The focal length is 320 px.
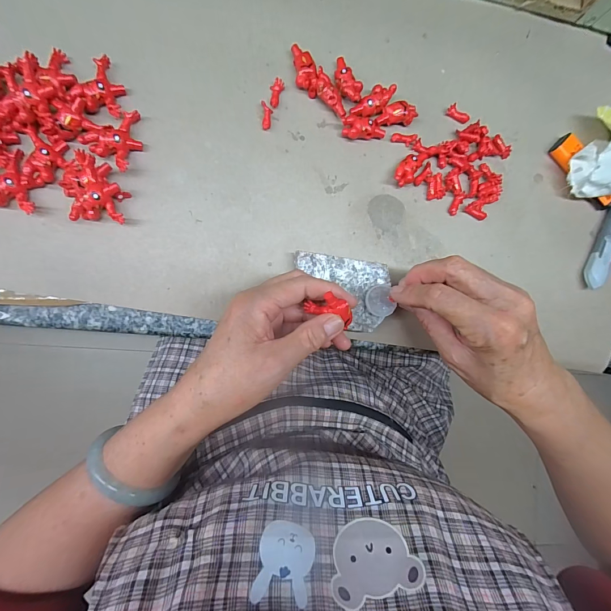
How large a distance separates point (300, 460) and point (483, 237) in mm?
259

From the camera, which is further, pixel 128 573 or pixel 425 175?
pixel 425 175

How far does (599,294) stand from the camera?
314mm

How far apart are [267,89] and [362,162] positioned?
10.5 cm

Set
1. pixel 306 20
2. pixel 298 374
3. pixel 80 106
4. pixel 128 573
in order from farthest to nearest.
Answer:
pixel 298 374, pixel 306 20, pixel 80 106, pixel 128 573

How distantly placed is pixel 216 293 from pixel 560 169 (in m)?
0.345

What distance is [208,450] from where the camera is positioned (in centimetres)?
31.3

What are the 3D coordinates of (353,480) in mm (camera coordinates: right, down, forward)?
(34, 121, 221)

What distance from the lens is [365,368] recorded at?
43.7 cm

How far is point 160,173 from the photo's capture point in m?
0.263

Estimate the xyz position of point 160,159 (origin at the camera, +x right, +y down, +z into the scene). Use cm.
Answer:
(-12.1, -12.2, 26.5)

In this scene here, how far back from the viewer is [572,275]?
316mm

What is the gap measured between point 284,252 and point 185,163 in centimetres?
11.0

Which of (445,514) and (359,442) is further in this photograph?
(359,442)

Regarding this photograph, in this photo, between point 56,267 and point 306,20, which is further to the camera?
point 306,20

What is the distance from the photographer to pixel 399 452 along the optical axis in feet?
1.155

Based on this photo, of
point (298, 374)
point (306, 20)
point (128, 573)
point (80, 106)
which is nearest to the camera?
point (128, 573)

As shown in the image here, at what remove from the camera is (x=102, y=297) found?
0.848ft

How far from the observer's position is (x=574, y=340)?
1.058 feet

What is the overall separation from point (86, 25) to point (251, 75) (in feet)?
0.460

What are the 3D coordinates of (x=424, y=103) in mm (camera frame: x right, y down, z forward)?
(113, -192, 303)

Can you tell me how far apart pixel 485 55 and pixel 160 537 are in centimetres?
48.0

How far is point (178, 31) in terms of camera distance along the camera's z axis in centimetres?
27.6
